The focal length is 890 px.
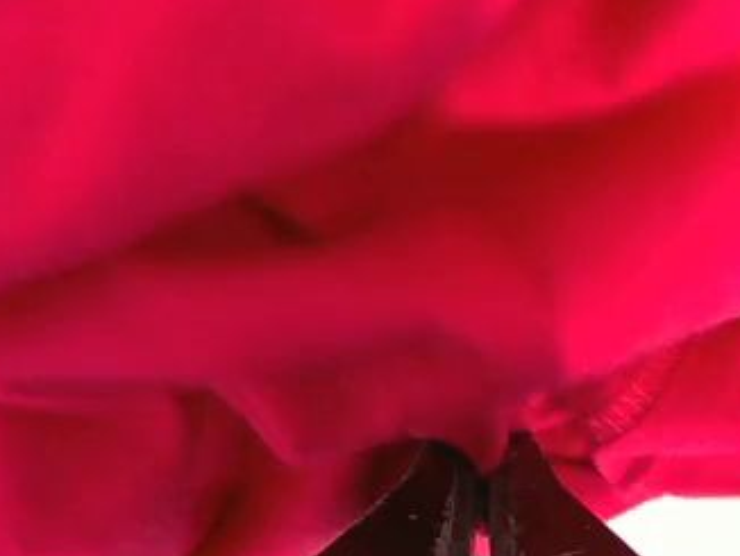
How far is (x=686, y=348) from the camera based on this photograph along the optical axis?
13.0 centimetres

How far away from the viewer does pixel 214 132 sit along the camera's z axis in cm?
9.8

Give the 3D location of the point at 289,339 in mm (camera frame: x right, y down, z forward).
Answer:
(-9, 7, 109)

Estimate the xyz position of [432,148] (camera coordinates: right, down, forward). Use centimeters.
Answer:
(0.8, -1.6, 10.9)

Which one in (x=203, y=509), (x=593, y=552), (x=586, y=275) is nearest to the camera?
(x=593, y=552)

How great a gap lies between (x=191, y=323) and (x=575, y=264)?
0.05 metres

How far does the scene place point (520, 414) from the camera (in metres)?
0.12

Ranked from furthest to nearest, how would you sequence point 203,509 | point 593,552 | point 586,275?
point 203,509 → point 586,275 → point 593,552

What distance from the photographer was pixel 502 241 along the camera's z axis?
108 mm

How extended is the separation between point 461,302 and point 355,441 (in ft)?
0.09

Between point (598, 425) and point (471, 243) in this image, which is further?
point (598, 425)

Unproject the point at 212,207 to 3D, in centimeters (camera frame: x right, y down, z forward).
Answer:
(-1.8, -0.8, 11.0)

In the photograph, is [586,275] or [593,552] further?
[586,275]

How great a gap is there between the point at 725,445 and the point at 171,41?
0.10 metres

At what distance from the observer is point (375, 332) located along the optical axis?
4.31 inches

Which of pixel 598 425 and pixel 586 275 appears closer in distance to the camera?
pixel 586 275

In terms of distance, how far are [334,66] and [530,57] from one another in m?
0.03

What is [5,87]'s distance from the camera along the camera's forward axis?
9.4cm

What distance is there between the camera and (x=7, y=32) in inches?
3.69

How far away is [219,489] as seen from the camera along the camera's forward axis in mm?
127

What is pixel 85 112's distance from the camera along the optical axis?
0.310ft

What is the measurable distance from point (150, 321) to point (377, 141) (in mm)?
34

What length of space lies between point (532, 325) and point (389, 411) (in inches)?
0.96
